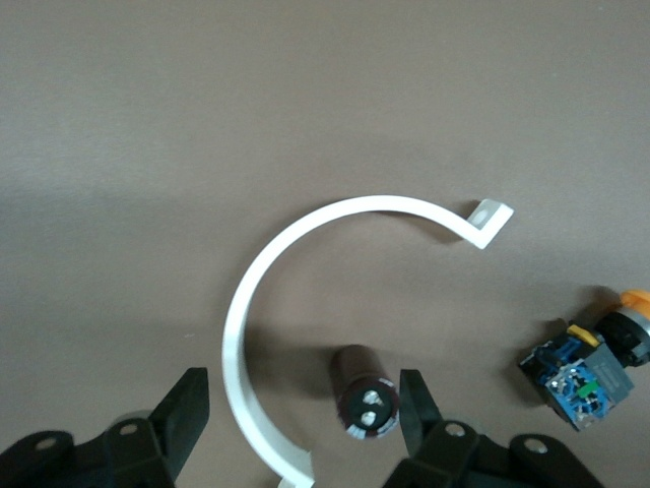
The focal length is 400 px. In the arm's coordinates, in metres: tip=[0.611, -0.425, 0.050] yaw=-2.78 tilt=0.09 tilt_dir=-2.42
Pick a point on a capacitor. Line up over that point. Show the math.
Capacitor: pixel (368, 398)
Where the gripper would land: (301, 355)
Offset right in the picture ≈ 0.027 m
Offset up in the picture ≈ -0.004 m
Picture right, in the arm's axes = (cos(yaw), sin(yaw)) = (cos(-2.78), sin(-2.78)) = (-0.935, -0.354)
Picture up, in the arm's axes = (-sin(yaw), cos(yaw)) = (0.354, -0.935)
Move = offset right × picture right + offset up × picture up = 0.027 × (-0.935, -0.354) + (-0.004) × (0.354, -0.935) = (-0.027, -0.006) m
New position = tip + move = (0.611, -0.425) + (-0.027, -0.006) = (0.584, -0.431) m
Distance to move = √((-0.027)² + (-0.006)²) = 0.028 m
Lined up to begin with (within 0.02 m)? 0.028 ≥ 0.02, so no
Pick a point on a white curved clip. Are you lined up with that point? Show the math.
White curved clip: pixel (302, 227)
Where the gripper would land: (301, 355)
Offset right in the picture ≈ 0.001 m
Offset up in the picture ≈ 0.071 m
Picture right, in the arm's axes = (cos(yaw), sin(yaw)) = (cos(-2.78), sin(-2.78)) = (-0.935, -0.354)
Picture up, in the arm's axes = (-sin(yaw), cos(yaw)) = (0.354, -0.935)
Move = offset right × picture right + offset up × picture up = 0.001 × (-0.935, -0.354) + 0.071 × (0.354, -0.935) = (0.024, -0.067) m
New position = tip + move = (0.611, -0.425) + (0.024, -0.067) = (0.635, -0.492) m
Distance to move = √(0.024² + (-0.067)²) = 0.071 m
Lined up (within 0.02 m)? 0.071 ≥ 0.02, so no
